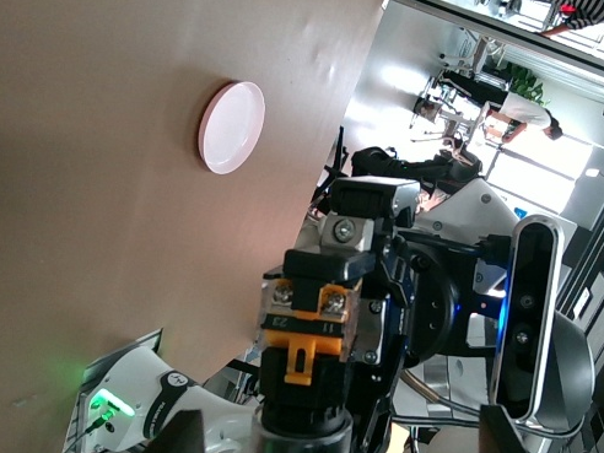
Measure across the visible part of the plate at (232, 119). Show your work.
True size ≈ 18.3 cm
Edge pixels: (218, 172), (243, 82)
Size in the image = √((243 - 218)² + (172 - 82)²) = 93 px
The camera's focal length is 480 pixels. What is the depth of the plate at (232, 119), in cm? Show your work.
Distance from the camera = focal length · true size / size in the image = 480 · 18.3 / 93 = 94.5 cm
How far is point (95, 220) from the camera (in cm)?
70.8
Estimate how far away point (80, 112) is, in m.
0.604
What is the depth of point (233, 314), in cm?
136.7
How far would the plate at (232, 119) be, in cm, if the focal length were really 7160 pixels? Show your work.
Distance from the camera = focal length · true size / size in the image = 7160 · 18.3 / 93 = 1408.9 cm
